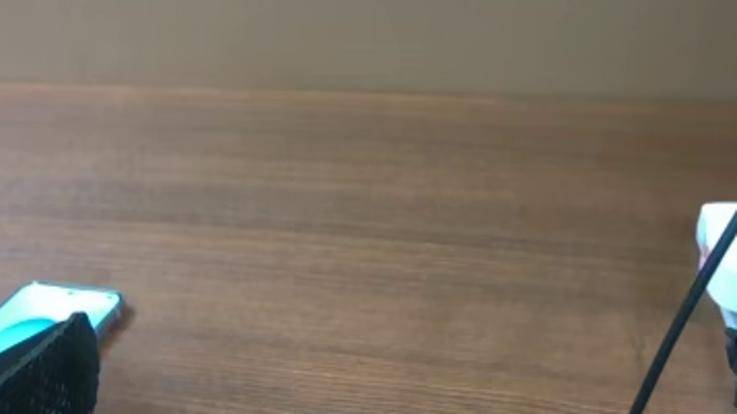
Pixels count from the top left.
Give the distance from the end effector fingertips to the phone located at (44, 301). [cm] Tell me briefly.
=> About 36.2 cm from the phone located at (44, 301).
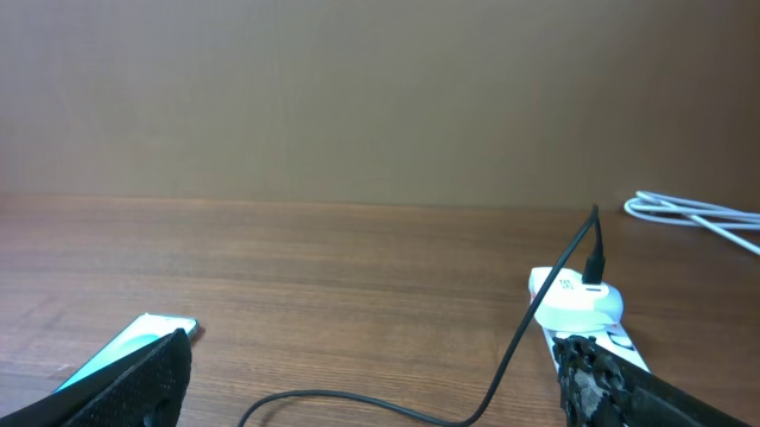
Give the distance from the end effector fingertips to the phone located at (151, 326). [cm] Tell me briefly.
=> About 36.3 cm from the phone located at (151, 326).
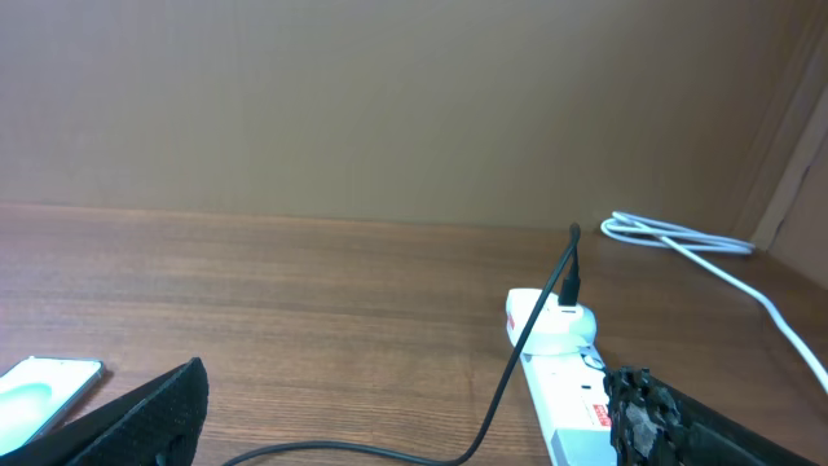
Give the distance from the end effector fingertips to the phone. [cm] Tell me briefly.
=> About 36.1 cm from the phone.
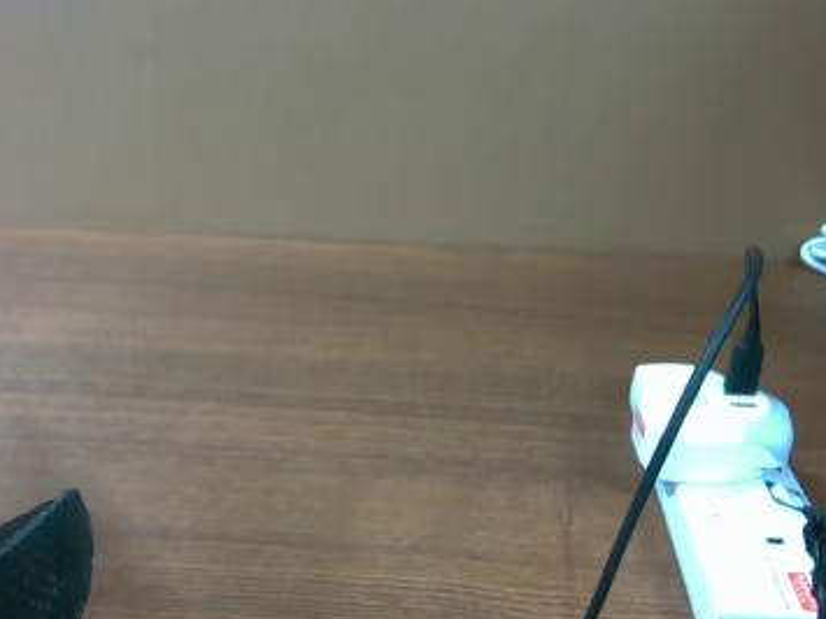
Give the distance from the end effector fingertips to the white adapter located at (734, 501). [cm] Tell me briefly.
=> About 28.6 cm from the white adapter located at (734, 501).
